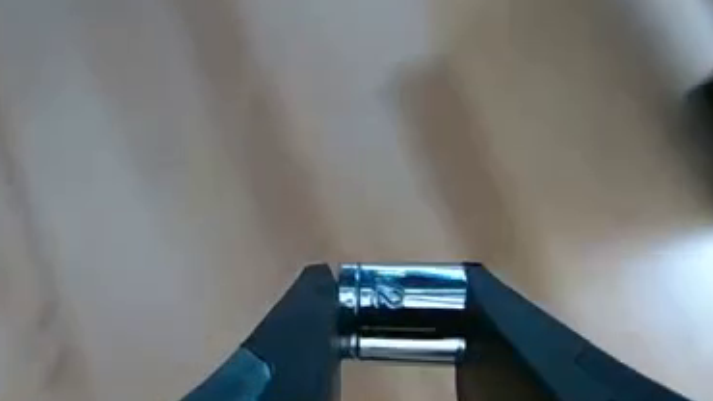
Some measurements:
**Question:** Is the point at (x=636, y=22) set back farther from the camera than the small silver socket at (x=403, y=313)?
**Answer:** yep

**Question:** Is the point at (x=467, y=66) further away from the camera than the point at (x=399, y=311)?
**Answer:** yep

**Question:** Distance from the point at (x=496, y=170) to the small silver socket at (x=403, y=313)? A rough figure will do.
**Answer:** 23 cm

**Question:** The point at (x=538, y=172) is how far from the camera? A rough figure will do.
**Answer:** 33 cm

**Question:** Find the depth of the point at (x=555, y=137). A rough figure will do.
**Answer:** 34 cm

